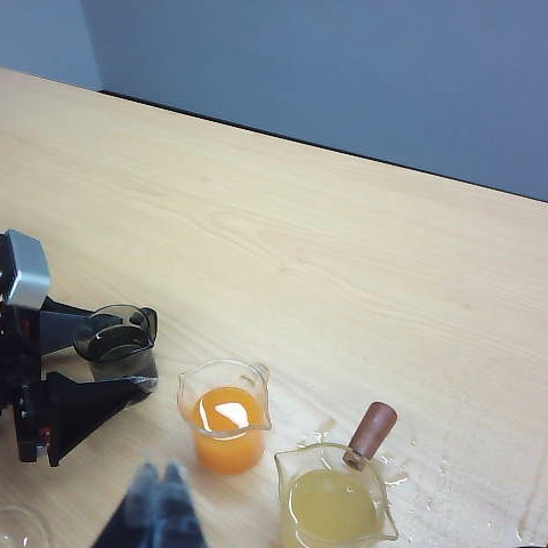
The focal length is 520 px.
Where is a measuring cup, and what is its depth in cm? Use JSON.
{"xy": [223, 394], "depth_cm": 36.2}
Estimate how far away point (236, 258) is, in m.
0.539
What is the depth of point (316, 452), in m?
0.331
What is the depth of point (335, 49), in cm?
165.2
